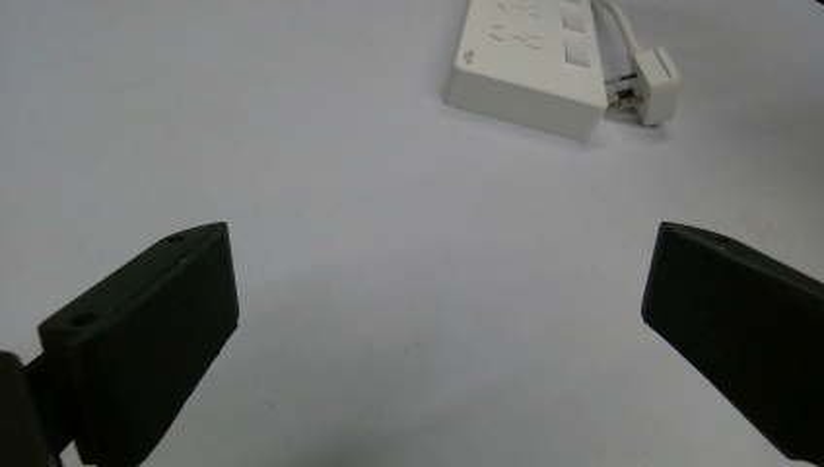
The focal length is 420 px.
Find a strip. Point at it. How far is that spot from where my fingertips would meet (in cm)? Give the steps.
Where the fingertips would meet: at (449, 241), depth: about 11.2 cm
Strip: at (529, 51), depth: about 24.7 cm
Forward = object depth - fingertip depth = 24.7 - 11.2 = 13.5 cm
Right of the fingertips: about 5.9 cm
Down from the fingertips: about -10.9 cm
Total distance = sqrt(forward^2 + right^2 + down^2) = sqrt(13.5^2 + 5.9^2 + (-10.9)^2) = 18.3 cm
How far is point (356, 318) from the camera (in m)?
0.153
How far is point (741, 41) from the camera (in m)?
0.382
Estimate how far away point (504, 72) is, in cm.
22.8
